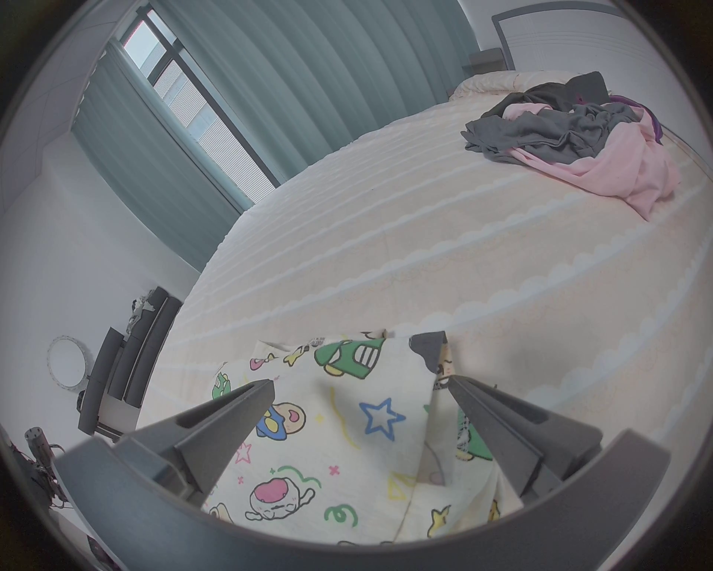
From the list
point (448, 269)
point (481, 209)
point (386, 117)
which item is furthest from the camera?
point (386, 117)

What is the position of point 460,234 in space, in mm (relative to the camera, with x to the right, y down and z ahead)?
(109, -53, 182)

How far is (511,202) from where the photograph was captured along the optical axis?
0.560ft

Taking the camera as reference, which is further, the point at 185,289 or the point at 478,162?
the point at 185,289

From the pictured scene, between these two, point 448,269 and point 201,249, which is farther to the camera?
point 201,249

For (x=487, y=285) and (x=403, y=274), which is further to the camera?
(x=403, y=274)

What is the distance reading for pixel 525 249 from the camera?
0.442ft

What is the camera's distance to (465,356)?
119 mm

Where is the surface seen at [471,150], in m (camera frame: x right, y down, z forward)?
(0.214, -0.252, 0.278)

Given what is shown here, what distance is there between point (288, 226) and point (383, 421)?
0.466 metres

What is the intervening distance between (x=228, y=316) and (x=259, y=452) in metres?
0.289

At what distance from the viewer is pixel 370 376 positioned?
102mm

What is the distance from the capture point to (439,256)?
0.180m

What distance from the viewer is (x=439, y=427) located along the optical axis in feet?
0.267

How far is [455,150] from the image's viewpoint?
0.304 meters

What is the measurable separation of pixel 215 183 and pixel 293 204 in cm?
129.7

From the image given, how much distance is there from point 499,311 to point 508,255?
0.189 ft

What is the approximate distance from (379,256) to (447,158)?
260mm

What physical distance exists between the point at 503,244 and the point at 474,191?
0.343 feet

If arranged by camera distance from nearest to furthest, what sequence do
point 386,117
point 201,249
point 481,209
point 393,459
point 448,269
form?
point 393,459
point 448,269
point 481,209
point 386,117
point 201,249

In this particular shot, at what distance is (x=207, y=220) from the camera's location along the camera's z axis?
1.488m

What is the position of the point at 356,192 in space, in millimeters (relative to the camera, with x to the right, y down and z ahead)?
(2, -194, 377)

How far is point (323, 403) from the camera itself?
0.353 feet
